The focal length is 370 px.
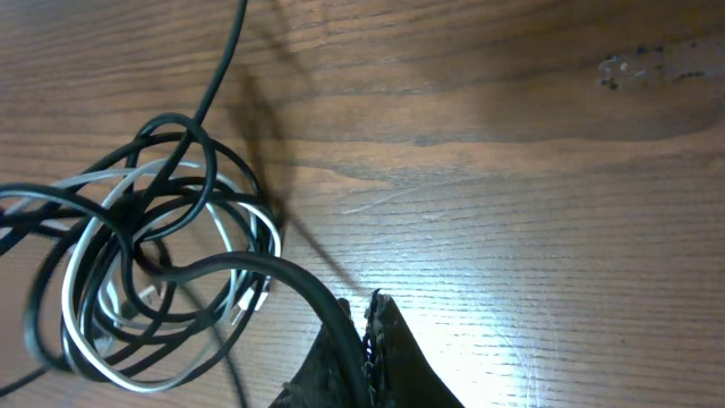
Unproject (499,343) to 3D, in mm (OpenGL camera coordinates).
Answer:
(73, -74, -192)

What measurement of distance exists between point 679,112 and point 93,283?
25.9 cm

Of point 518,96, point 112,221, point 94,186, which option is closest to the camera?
point 112,221

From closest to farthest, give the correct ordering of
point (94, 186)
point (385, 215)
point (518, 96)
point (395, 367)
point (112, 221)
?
point (395, 367) < point (112, 221) < point (518, 96) < point (385, 215) < point (94, 186)

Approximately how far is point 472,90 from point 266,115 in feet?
0.38

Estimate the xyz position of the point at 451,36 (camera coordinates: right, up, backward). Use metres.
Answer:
(0.045, 0.081, -0.179)

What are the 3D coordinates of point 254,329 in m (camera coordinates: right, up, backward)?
(-0.069, -0.083, -0.241)

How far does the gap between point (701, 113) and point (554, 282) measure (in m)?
0.09

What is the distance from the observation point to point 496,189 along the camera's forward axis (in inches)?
7.16

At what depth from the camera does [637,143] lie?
16.0cm

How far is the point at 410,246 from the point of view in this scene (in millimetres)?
200

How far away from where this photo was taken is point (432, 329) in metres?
0.20

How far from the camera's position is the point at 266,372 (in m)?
0.24

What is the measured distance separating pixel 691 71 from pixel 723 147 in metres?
0.03

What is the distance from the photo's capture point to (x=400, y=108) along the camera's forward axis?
0.19 m

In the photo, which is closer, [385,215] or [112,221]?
[112,221]

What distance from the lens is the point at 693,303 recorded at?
16.2cm

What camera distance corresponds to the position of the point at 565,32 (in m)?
0.16

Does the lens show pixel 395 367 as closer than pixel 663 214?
Yes

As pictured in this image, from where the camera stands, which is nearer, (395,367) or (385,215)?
(395,367)

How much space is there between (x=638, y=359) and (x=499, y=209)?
0.10 m

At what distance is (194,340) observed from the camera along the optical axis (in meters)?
0.26

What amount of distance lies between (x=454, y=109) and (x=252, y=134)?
11.9 centimetres
